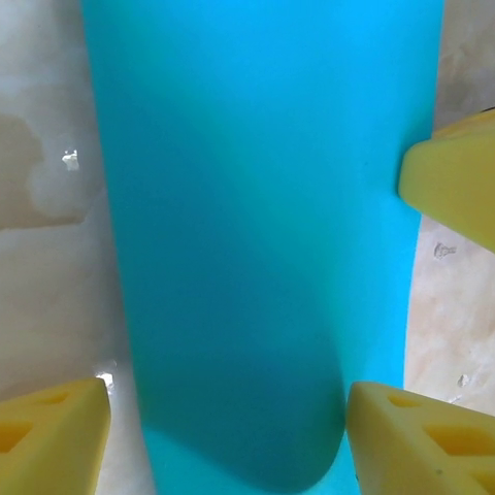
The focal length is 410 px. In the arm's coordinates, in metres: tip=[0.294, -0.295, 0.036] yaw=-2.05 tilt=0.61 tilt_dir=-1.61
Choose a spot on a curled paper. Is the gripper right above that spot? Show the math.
Curled paper: pixel (253, 237)
Where the gripper would land: (214, 386)
Gap right in the image ≈ 0.011 m
Gap up in the image ≈ 0.036 m
Image right, in the arm's axes = (cos(yaw), sin(yaw)) = (cos(-2.05), sin(-2.05)) = (-0.461, -0.887)
Image up, in the arm's axes = (-sin(yaw), cos(yaw)) = (0.887, -0.461)
Move = gap right · image right + gap up · image up = 0.011 · (-0.461, -0.887) + 0.036 · (0.887, -0.461) = (0.027, -0.026) m
New position = tip + move = (0.294, -0.295) + (0.027, -0.026) = (0.321, -0.321) m
Distance to move = √(0.027² + (-0.026)²) = 0.037 m
Lined up (within 0.02 m)? 0.037 ≥ 0.02, so no
